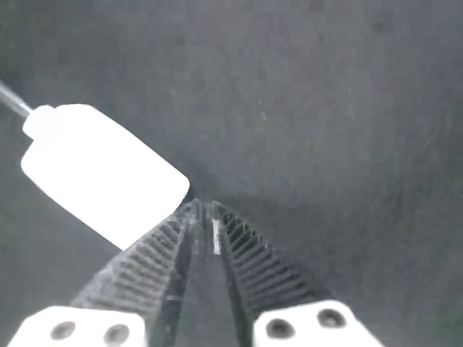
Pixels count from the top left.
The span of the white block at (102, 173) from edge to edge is 3.7cm.
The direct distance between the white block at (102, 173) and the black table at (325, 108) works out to 8.3cm.
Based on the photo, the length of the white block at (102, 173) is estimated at 6.0cm.
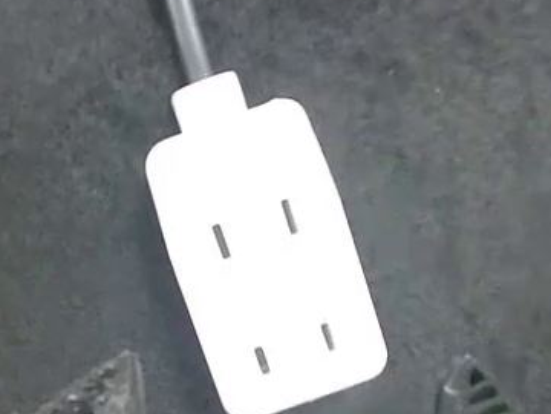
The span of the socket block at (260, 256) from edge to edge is 3.1cm.
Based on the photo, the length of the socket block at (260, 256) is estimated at 5.9cm.
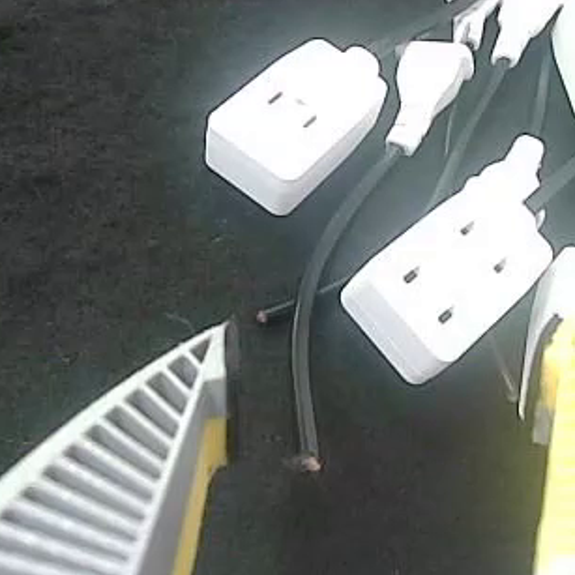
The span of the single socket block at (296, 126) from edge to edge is 3.3cm.
